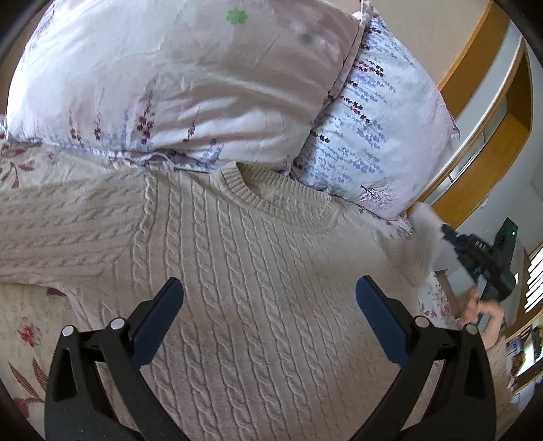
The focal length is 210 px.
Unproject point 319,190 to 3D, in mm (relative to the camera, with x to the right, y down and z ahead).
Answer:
(98, -63, 404)

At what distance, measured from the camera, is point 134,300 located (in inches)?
5.18

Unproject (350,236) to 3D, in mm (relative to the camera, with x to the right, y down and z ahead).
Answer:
(145, 26, 356)

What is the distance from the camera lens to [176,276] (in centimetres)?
16.6

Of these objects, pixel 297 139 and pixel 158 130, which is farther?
pixel 297 139

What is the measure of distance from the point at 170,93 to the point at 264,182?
183 mm

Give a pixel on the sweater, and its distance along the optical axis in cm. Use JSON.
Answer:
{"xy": [258, 278], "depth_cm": 20.8}

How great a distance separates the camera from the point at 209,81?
178mm

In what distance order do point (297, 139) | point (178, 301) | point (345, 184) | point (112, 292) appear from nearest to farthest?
1. point (178, 301)
2. point (112, 292)
3. point (297, 139)
4. point (345, 184)

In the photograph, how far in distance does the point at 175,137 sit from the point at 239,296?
19.0 cm

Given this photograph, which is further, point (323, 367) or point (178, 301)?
point (323, 367)

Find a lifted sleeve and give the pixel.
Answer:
[424,231]

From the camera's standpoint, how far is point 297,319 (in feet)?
0.644

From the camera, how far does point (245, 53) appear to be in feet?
0.535

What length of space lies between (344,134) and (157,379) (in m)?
0.405

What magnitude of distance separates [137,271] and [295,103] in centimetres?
27.3

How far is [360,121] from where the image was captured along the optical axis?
31.2cm

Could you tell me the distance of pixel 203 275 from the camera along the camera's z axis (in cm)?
18.1

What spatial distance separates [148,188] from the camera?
0.199m
